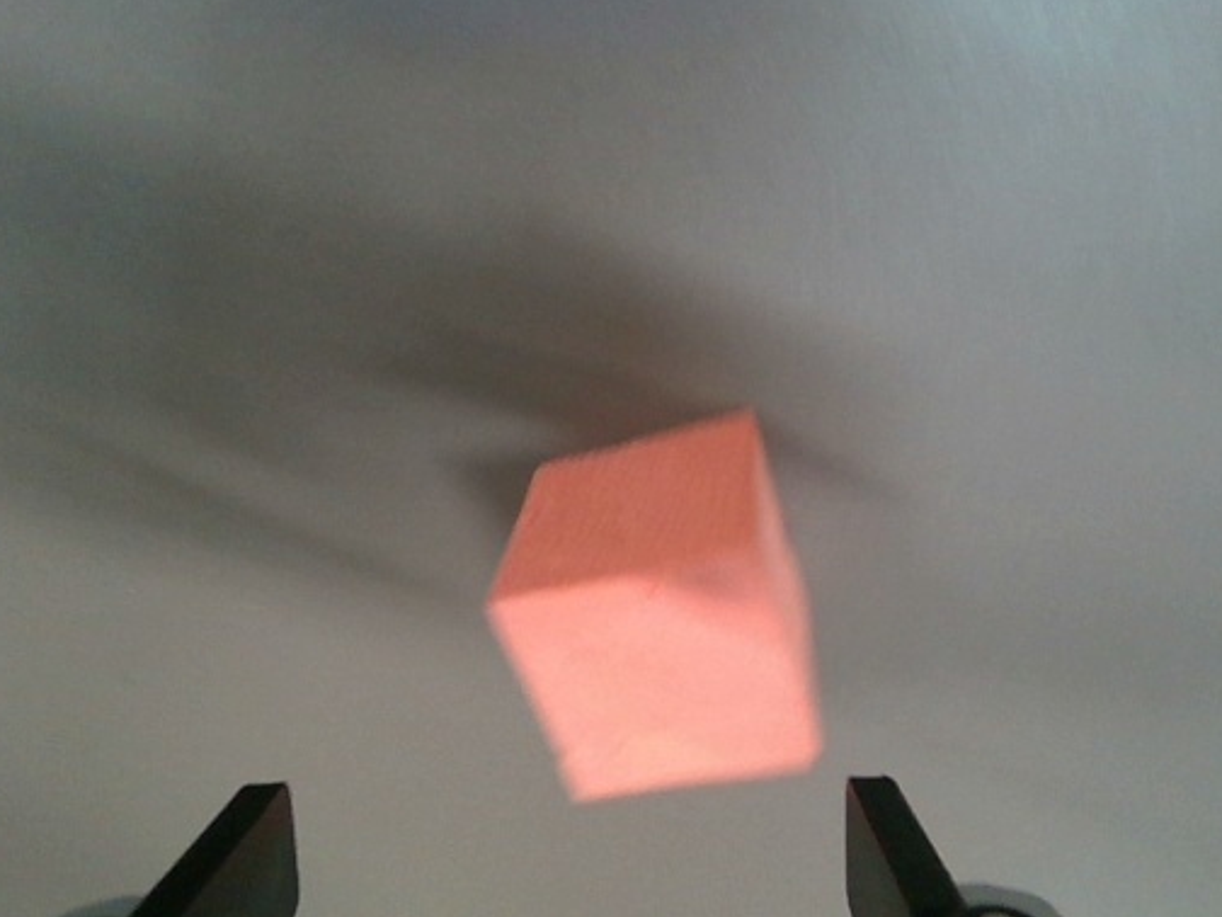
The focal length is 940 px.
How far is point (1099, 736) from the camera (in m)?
0.271
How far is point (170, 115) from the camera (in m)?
0.214
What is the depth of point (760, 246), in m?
0.214
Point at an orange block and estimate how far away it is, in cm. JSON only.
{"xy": [646, 602], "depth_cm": 19.7}
